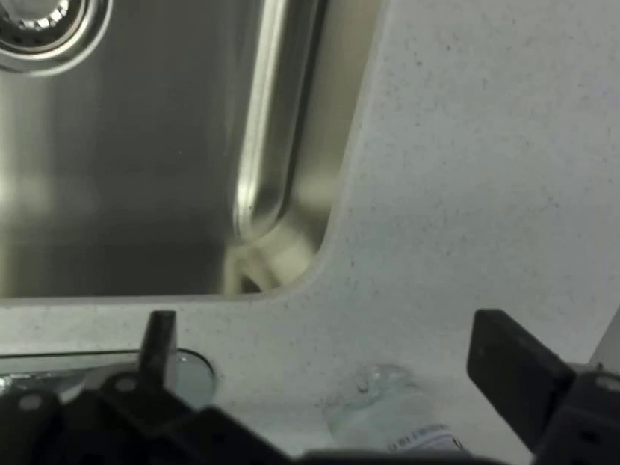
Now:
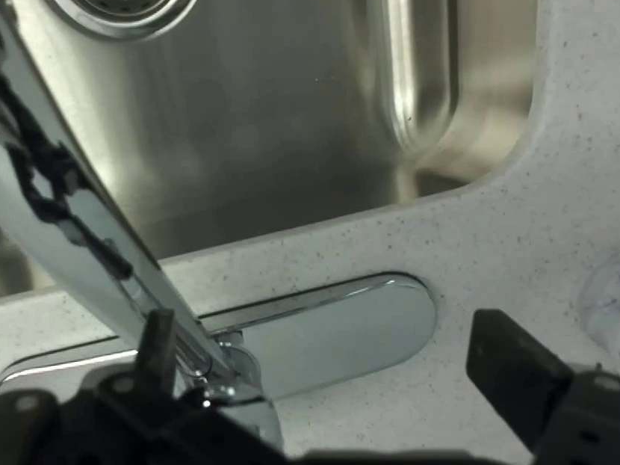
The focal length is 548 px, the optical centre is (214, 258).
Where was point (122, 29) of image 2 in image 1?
[8, 58]
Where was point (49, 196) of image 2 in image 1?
moved
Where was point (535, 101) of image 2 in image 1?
[324, 243]
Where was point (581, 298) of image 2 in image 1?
[331, 397]
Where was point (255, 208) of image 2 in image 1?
[98, 251]
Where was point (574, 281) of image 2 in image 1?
[328, 383]
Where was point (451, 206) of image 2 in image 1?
[242, 309]
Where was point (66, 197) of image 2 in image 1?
moved
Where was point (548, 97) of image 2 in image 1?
[331, 245]
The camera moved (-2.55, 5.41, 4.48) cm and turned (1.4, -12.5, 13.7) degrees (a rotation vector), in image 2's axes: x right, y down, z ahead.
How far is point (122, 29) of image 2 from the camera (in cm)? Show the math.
Match in image 1: (8, 58)
Lens distortion: small
Without the rotation = (8, 58) rotated by (-1.4, 12.5, -13.7) degrees = (100, 122)
Shift in y = 122 - 29 = 93 px
Pixels from centre = 122 - 258 = -136 px
Depth = (focal length * move down - pixels from centre * move ahead) / shift = (548 * 5.41 - (-136) * 4.48) / 93 = (2964.68 - (-609.28)) / 93 = 3573.96 / 93 = 38.4 cm
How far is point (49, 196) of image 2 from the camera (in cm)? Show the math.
Match in image 1: it moved, so can't triangulate
Estimated depth ≈ 13.0 cm
